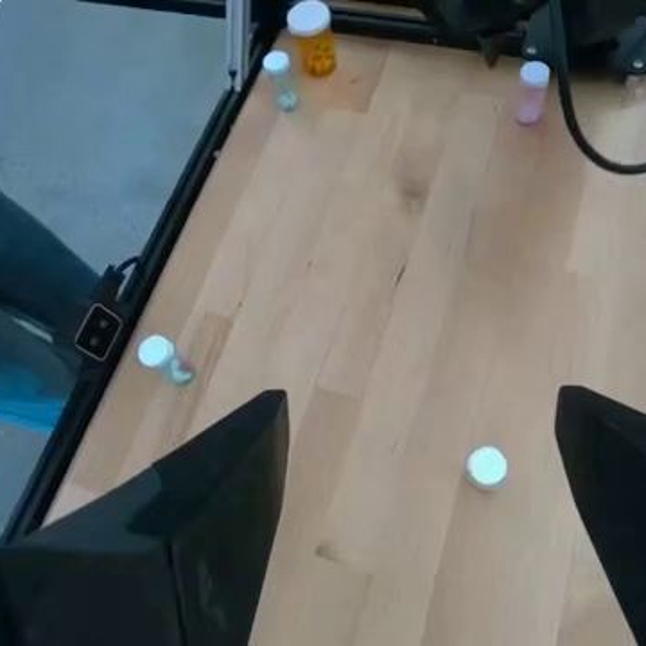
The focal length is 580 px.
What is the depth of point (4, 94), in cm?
187.0
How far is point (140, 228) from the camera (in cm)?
156.8
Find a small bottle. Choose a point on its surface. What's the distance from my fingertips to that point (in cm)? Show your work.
Where the fingertips would meet: pixel (431, 415), depth ≈ 10.9 cm
Small bottle: pixel (275, 63), depth ≈ 59.0 cm
Forward = object depth - fingertip depth = 59.0 - 10.9 = 48.1 cm
Right of the fingertips ≈ -11.2 cm
Down from the fingertips ≈ -27.7 cm
Total distance = sqrt(forward^2 + right^2 + down^2) = sqrt(48.1^2 + (-11.2)^2 + (-27.7)^2) = 56.6 cm
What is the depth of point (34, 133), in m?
1.784
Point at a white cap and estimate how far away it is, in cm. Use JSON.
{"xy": [487, 467], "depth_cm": 40.4}
